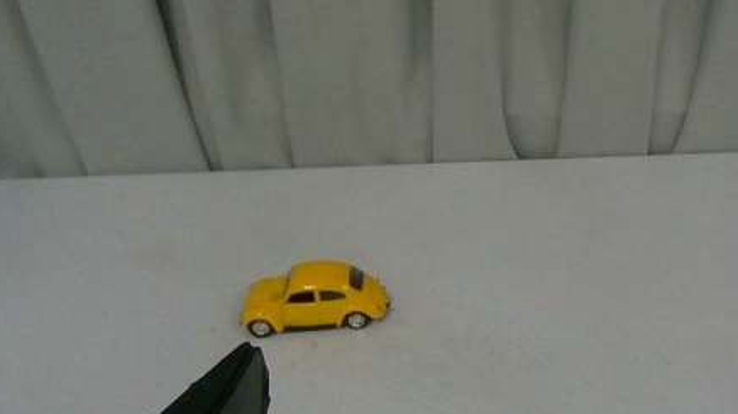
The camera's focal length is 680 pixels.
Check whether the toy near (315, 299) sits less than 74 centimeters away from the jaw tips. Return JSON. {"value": true}
